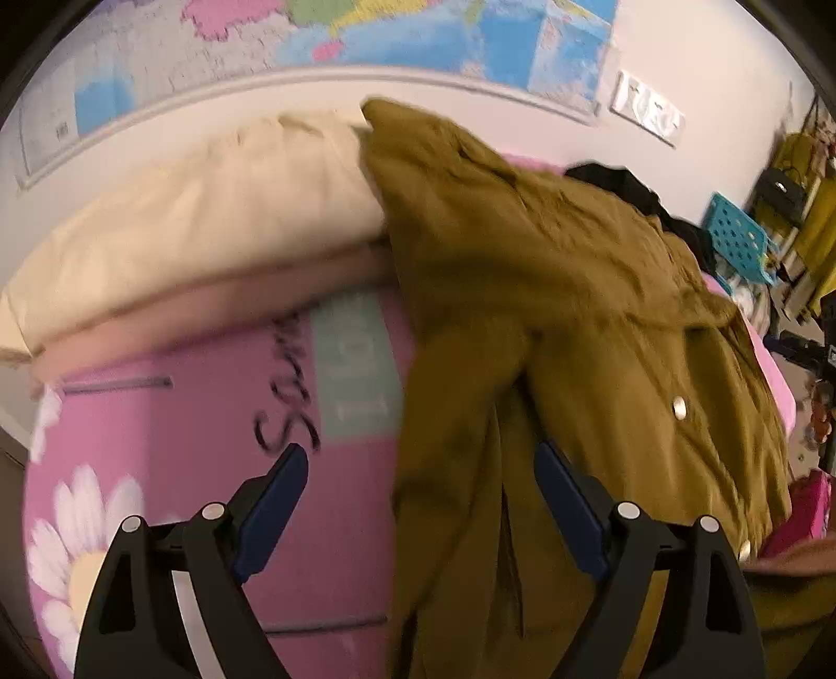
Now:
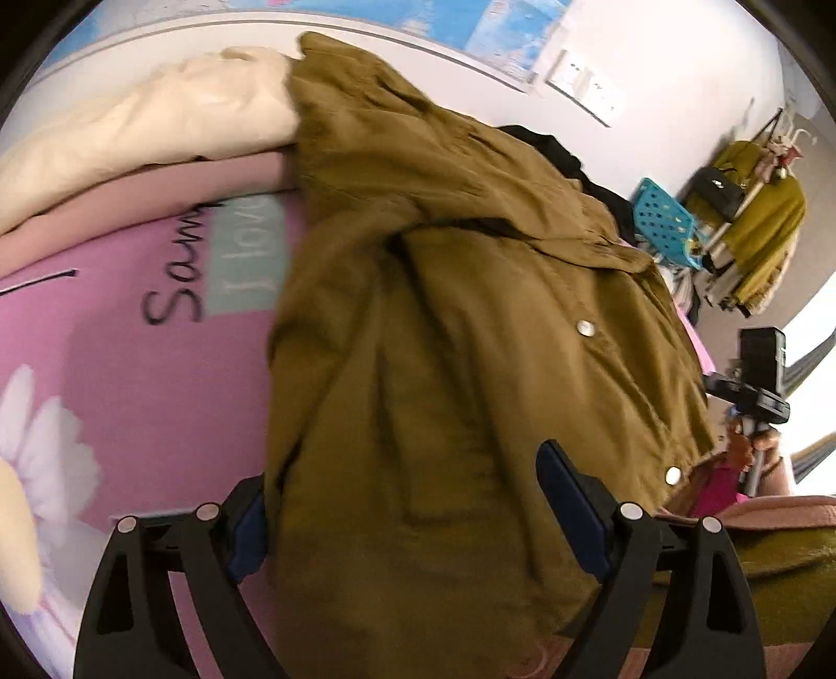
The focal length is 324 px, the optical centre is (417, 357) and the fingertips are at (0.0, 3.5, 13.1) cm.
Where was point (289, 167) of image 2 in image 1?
[383, 260]
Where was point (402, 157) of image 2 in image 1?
[504, 259]
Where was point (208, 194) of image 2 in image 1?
[300, 297]
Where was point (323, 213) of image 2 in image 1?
[431, 329]
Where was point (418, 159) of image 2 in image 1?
[521, 260]
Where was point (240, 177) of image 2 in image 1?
[332, 277]
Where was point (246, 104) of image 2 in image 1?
[323, 194]
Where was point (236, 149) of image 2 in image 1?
[323, 249]
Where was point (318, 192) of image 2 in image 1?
[422, 305]
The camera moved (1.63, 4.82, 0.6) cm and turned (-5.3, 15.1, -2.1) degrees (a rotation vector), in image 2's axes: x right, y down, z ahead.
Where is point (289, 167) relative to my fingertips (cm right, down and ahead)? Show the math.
Match in image 1: (383, 260)
Lens distortion: too large to triangulate
Estimated depth ≈ 18.8 cm
Right of the camera ≈ -9.1 cm
Down from the camera ≈ -13.5 cm
From the fingertips = (right, down, depth) - fingertips = (-9.1, -13.5, 18.8) - (0.0, 3.5, 13.1) = (-9.1, -17.0, 5.7) cm
Would the fingertips close on that exact spot? no
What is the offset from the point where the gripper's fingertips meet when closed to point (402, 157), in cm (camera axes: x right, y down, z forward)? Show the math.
Match in image 1: (504, 259)
Lens distortion: too large to triangulate
Estimated depth ≈ 16.3 cm
Right of the camera ≈ -0.9 cm
Down from the camera ≈ -11.7 cm
From the fingertips = (right, down, depth) - fingertips = (-0.9, -11.7, 16.3) - (0.0, 3.5, 13.1) = (-0.9, -15.2, 3.2) cm
Would the fingertips close on that exact spot? no
